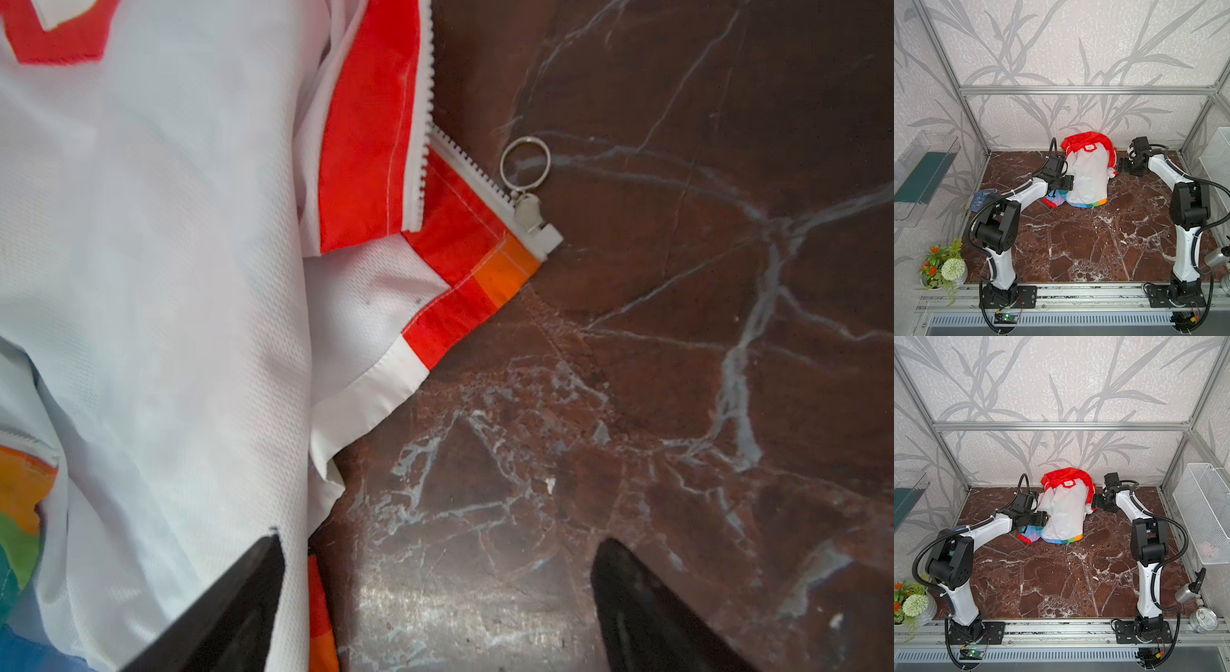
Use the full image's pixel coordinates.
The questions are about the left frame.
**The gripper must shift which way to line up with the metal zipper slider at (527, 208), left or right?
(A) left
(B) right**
(B) right

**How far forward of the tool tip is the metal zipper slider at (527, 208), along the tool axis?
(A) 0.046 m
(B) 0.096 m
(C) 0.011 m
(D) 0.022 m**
(B) 0.096 m

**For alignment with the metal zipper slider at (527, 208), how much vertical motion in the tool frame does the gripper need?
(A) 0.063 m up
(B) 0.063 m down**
(A) 0.063 m up

